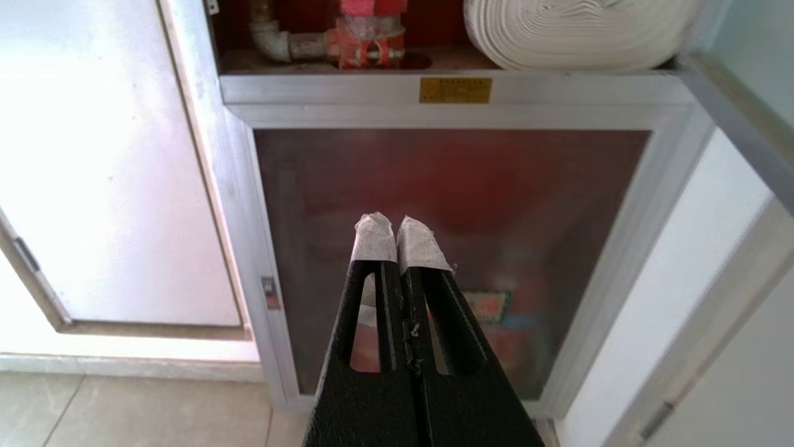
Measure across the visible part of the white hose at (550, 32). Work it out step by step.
Actual size ≈ 26.0 cm
Endpoints: (467, 32), (685, 32)
Size in the image = 685 - 467 = 218 px
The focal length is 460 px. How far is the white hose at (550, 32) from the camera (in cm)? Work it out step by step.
Distance = focal length · actual size / size in the image = 460 · 26.0 / 218 = 54.9 cm
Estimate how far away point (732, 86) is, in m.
0.488
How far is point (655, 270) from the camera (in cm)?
72.8
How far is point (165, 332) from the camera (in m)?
1.275
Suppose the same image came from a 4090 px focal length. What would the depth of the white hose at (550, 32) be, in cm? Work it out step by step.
Distance = focal length · actual size / size in the image = 4090 · 26.0 / 218 = 487.8 cm
